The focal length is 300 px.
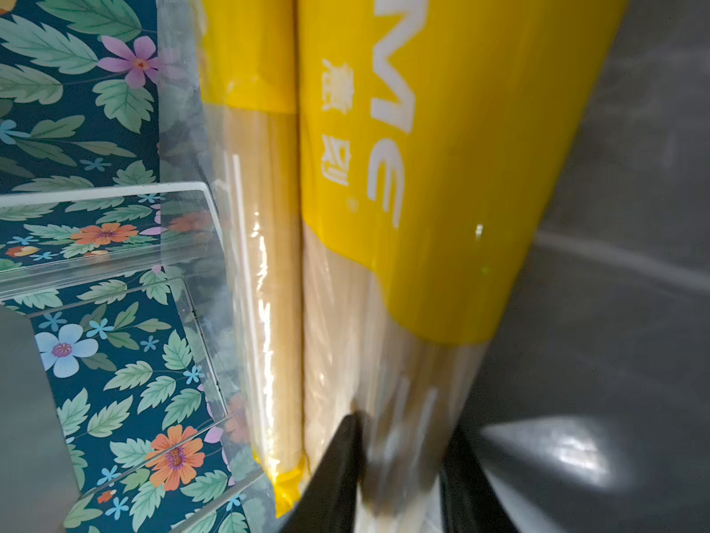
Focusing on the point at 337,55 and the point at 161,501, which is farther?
the point at 161,501

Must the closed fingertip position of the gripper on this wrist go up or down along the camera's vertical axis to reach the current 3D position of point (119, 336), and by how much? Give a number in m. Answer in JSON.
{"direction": "down", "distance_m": 0.081}

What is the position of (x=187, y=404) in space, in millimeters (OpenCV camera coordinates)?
(-342, 269, 689)

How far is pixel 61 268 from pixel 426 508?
0.792 metres

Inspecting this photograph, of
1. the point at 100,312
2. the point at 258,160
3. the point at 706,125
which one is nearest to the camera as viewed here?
the point at 706,125

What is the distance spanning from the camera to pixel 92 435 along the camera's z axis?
620mm

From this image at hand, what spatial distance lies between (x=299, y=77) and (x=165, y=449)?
77.2 cm

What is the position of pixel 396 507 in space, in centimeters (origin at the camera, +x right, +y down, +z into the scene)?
(1.1, 5.8, 7.8)

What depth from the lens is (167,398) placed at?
2.226 feet

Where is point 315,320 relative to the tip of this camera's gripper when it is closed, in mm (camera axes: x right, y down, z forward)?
(-25, -32, 4)

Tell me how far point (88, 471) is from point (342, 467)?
75.4 centimetres

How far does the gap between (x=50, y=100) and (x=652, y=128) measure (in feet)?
1.578

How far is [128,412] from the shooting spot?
0.648m

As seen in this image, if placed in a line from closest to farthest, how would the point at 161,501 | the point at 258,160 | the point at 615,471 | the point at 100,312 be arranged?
the point at 615,471
the point at 258,160
the point at 161,501
the point at 100,312

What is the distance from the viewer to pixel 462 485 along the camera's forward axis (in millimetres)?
63

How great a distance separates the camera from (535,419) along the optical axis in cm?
7.0

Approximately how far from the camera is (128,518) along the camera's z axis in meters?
0.605

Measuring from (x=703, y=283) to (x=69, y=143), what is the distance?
1.785ft

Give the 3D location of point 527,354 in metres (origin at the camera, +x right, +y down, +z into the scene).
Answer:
(0.042, 0.020, 0.068)

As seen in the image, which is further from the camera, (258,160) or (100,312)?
(100,312)

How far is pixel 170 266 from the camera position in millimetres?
588

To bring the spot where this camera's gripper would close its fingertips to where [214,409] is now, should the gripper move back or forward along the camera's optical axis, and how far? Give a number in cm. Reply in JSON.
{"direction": "forward", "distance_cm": 48.1}

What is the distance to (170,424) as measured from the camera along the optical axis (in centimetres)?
66.8

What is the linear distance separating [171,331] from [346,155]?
30.49 inches

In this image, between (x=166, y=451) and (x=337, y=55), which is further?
(x=166, y=451)

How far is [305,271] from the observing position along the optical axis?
3.85 inches

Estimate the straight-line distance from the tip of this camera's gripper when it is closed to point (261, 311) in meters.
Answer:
0.056
